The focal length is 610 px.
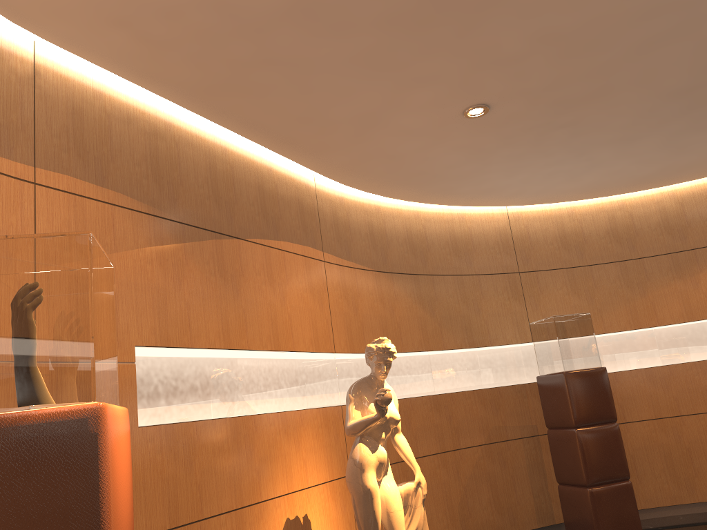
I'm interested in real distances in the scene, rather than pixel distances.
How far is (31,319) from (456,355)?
4.69 meters

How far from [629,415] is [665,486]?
74 centimetres

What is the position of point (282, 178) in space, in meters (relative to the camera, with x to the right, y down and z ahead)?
(-0.55, -0.67, 4.70)

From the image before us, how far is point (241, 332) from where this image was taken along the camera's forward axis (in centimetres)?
388

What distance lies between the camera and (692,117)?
16.0 ft

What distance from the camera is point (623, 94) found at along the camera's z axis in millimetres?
4327

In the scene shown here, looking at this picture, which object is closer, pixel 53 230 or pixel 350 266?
pixel 53 230

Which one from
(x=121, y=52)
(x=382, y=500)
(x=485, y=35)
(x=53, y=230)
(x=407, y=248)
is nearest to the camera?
(x=53, y=230)

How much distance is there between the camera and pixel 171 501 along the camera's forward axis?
3111 millimetres

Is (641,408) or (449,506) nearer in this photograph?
(449,506)

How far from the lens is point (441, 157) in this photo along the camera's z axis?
16.5 ft

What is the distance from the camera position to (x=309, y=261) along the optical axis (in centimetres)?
478

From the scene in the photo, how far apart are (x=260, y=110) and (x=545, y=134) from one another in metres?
2.31

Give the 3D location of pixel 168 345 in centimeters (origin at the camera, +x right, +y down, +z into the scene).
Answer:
(-101, 44, 333)

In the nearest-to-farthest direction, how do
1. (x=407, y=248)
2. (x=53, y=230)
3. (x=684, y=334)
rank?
(x=53, y=230), (x=407, y=248), (x=684, y=334)

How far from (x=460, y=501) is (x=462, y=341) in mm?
1473

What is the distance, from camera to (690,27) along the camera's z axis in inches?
141

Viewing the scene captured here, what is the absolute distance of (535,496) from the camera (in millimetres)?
5893

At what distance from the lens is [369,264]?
551 cm

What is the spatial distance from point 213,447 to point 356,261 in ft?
7.71

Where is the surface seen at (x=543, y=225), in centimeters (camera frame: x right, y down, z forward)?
(208, -43, 670)

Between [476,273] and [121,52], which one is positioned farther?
[476,273]

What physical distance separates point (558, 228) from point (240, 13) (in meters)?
4.75
